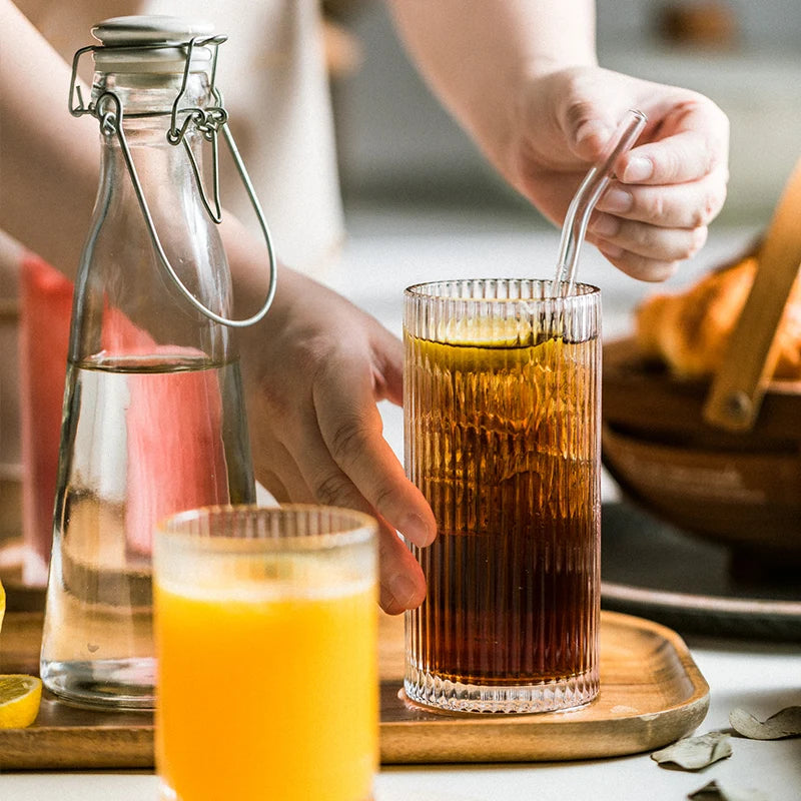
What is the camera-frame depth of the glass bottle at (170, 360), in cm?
99.6
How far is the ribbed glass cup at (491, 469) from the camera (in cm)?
99.1
